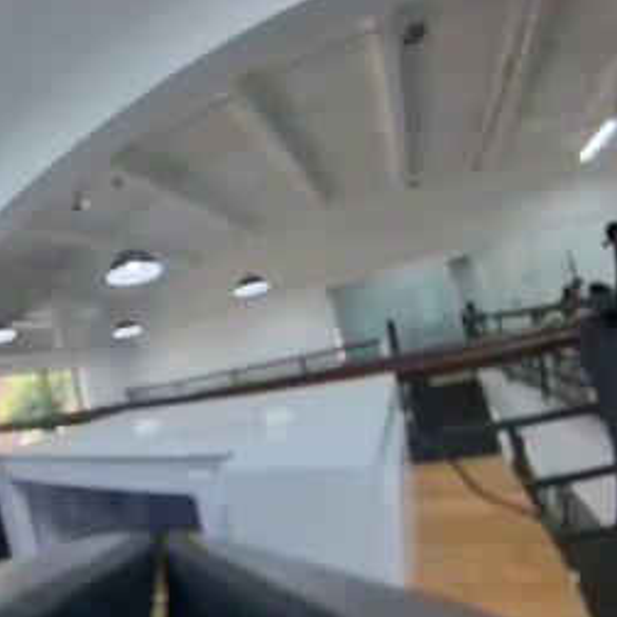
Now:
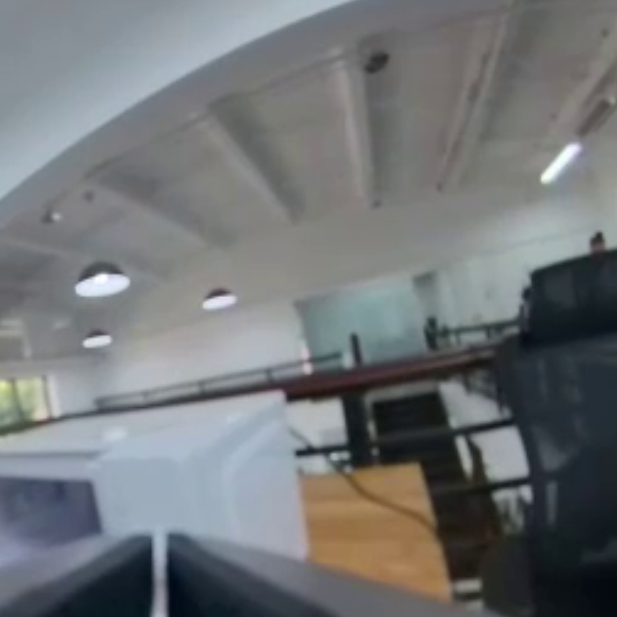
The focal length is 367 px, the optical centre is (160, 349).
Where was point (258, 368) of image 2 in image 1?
[291, 357]
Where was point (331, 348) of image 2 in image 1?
[367, 336]
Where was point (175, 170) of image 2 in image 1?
[204, 154]
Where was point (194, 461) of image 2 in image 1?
[374, 468]
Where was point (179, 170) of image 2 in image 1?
[209, 153]
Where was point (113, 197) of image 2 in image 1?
[142, 183]
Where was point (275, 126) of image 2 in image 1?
[306, 105]
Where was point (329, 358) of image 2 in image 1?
[365, 346]
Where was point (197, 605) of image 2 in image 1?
on the gripper
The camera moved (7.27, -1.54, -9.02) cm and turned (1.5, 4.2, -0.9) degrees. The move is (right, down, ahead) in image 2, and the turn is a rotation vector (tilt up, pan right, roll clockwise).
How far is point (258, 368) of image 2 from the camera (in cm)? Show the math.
In image 1: (291, 357)
Lens distortion: small
With the camera's turn undone = (291, 357) rotated by (-1.5, -4.2, 0.9) degrees = (261, 368)
Parallax in x = 261 - 258 = 3 px, too small to triangulate
Depth by eye ~ 545.9 cm
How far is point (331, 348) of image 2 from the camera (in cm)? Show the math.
In image 1: (367, 336)
Lens distortion: too large to triangulate
Depth by eye ~ 517.5 cm
